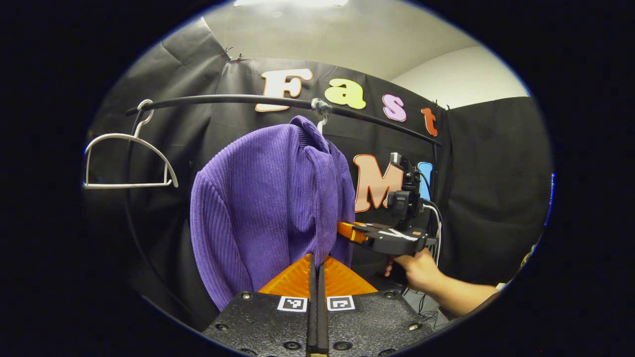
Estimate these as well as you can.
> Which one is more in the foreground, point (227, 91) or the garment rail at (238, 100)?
the garment rail at (238, 100)
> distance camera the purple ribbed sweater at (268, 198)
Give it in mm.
144 mm
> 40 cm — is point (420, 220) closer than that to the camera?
nope
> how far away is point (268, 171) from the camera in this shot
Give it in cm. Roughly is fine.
15 cm
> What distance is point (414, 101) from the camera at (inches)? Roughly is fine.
30 in
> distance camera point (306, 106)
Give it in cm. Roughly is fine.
25 cm
